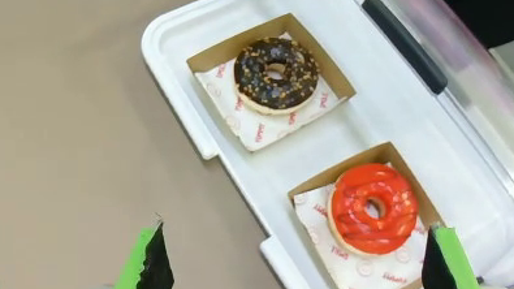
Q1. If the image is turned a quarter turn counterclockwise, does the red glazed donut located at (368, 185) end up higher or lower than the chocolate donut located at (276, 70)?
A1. Higher.

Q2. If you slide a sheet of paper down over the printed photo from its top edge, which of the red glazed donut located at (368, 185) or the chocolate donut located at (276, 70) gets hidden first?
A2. The chocolate donut.

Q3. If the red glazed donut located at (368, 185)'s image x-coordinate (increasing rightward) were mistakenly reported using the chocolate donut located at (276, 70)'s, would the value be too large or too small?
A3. Too small.

